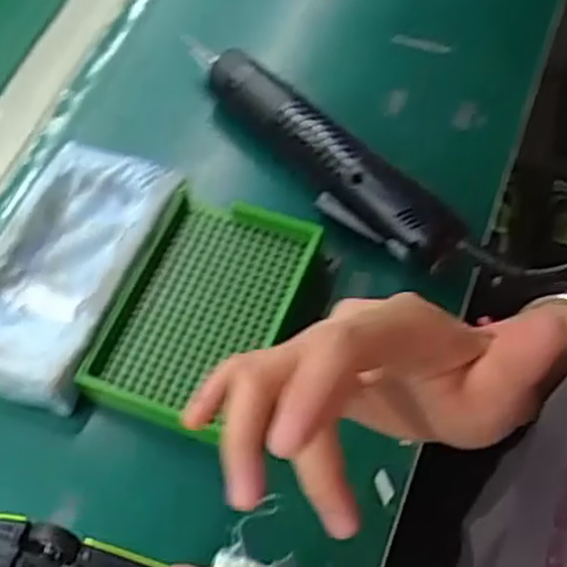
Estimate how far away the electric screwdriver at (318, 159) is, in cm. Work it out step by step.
Opposite edges: (186, 40), (456, 247)
Physical size across the view ≈ 20.7 cm
Size in the image = √((456 - 186)² + (247 - 40)²) = 340 px
Focal length ≈ 790 px
Depth = focal length × physical size / size in the image = 790 × 20.7 / 340 = 48.1 cm
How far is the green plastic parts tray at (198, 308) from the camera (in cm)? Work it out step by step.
Opposite edges: (255, 207), (143, 419)
Physical size across the view ≈ 13.5 cm
Size in the image = √((255 - 143)² + (419 - 207)²) = 240 px
Depth = focal length × physical size / size in the image = 790 × 13.5 / 240 = 44.4 cm
